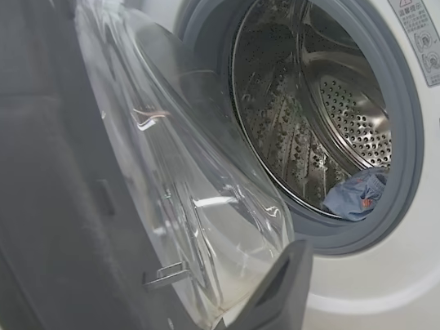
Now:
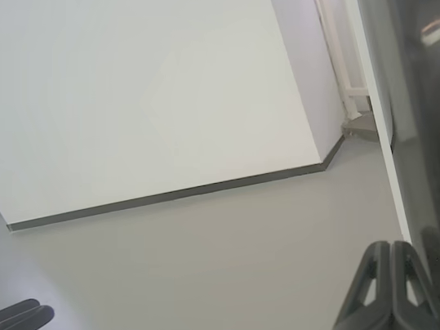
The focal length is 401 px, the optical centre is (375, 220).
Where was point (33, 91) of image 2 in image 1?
out of view
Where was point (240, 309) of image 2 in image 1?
out of view
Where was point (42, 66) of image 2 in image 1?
out of view
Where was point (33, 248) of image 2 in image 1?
out of view
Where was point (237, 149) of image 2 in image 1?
out of view
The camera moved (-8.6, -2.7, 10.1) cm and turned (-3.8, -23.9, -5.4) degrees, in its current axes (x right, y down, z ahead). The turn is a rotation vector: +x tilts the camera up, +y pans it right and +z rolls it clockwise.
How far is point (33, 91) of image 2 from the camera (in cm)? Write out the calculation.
Same point in image 1: out of view, so can't triangulate
Depth ≈ 184.7 cm
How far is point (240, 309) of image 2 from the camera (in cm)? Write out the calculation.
Same point in image 1: out of view, so can't triangulate
Depth ≈ 106.9 cm
